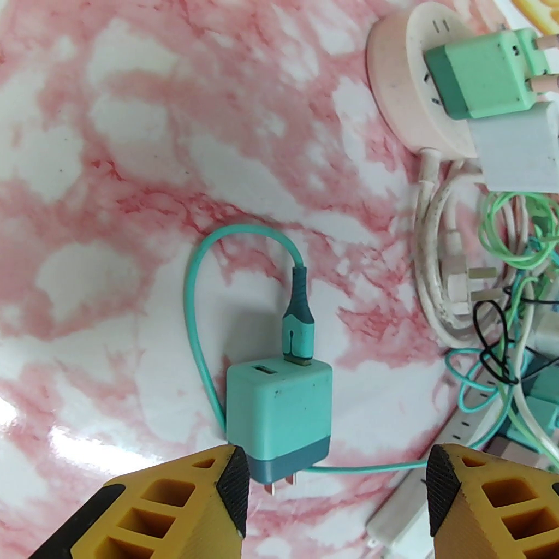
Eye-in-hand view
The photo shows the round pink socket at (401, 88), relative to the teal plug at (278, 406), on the right.
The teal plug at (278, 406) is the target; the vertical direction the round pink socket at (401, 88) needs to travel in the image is down.
